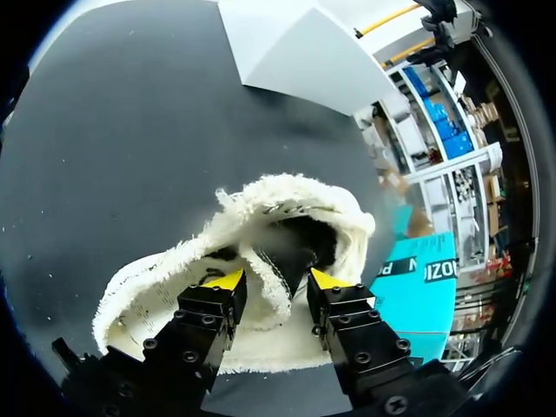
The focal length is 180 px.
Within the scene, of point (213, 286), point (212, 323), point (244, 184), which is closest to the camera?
point (212, 323)

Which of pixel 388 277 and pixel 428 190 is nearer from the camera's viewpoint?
pixel 388 277

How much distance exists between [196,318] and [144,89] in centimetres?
20.8

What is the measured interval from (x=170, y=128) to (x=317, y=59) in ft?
0.653

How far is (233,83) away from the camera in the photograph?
19.5cm

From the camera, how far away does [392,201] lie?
5.140 ft

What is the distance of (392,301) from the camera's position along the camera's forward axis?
0.682ft

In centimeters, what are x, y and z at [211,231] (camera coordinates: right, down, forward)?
(-2.6, 1.0, 6.7)

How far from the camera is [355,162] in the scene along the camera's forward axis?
0.333m

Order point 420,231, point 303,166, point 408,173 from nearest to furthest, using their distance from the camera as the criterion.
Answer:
point 303,166 < point 420,231 < point 408,173

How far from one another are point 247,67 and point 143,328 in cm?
29.4

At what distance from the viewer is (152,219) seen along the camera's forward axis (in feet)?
0.385

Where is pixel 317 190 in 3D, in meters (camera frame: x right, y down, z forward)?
(0.018, -0.007, 0.085)

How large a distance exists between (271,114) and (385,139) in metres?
2.223

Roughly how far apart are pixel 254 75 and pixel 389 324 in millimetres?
367

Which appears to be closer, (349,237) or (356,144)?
(349,237)

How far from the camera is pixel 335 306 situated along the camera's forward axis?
76 millimetres

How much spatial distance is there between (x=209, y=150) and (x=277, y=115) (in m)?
0.117

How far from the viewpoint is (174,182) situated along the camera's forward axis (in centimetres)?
13.4

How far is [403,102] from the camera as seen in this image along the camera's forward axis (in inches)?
52.38

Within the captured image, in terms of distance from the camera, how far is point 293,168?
0.220 meters

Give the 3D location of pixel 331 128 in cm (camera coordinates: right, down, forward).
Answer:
(9.8, -14.4, 30.7)

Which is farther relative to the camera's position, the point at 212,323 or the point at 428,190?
the point at 428,190
